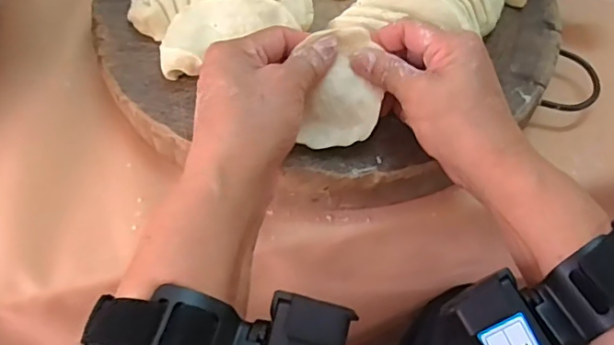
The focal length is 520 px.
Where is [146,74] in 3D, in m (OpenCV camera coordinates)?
(-0.108, -0.068, 0.369)

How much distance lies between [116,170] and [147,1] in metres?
0.121

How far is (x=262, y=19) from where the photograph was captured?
0.351 meters

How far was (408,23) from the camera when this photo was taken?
302 millimetres

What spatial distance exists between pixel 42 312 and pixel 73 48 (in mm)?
203

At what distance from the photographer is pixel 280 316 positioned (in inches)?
9.56

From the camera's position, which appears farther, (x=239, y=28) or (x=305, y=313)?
(x=239, y=28)

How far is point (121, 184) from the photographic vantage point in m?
0.369

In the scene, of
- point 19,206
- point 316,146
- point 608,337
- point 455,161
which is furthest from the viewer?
point 19,206

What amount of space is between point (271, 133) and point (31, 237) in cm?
18.4

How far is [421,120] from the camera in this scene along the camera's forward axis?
0.934 ft

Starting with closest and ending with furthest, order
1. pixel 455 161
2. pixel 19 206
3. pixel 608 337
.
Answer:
pixel 608 337
pixel 455 161
pixel 19 206

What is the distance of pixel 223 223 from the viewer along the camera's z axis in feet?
0.803

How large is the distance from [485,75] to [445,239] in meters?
0.138

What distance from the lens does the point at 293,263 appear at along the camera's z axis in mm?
358

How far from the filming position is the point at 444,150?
282 millimetres

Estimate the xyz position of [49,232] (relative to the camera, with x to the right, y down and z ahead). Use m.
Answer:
(-0.159, 0.036, 0.351)

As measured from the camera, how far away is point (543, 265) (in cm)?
26.2

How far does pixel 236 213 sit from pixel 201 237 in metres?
0.020

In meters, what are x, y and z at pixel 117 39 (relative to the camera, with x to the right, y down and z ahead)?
(-0.134, -0.096, 0.386)

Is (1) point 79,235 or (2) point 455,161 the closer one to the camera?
(2) point 455,161

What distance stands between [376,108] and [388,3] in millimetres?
92

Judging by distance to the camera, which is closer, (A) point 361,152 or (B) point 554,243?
(B) point 554,243
